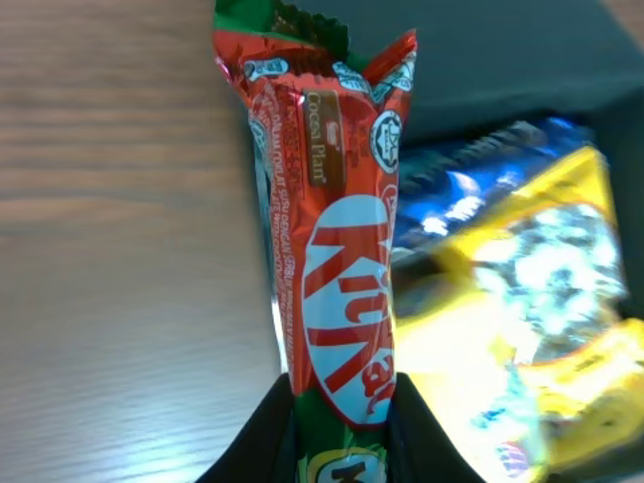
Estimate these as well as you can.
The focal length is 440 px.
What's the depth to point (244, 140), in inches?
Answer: 10.0 inches
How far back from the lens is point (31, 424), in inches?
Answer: 9.1 inches
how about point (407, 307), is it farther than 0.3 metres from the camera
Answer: no
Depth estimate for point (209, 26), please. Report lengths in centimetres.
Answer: 25.5 centimetres
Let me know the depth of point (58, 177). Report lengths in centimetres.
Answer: 23.9 centimetres
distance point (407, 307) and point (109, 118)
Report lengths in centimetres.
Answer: 19.1 centimetres
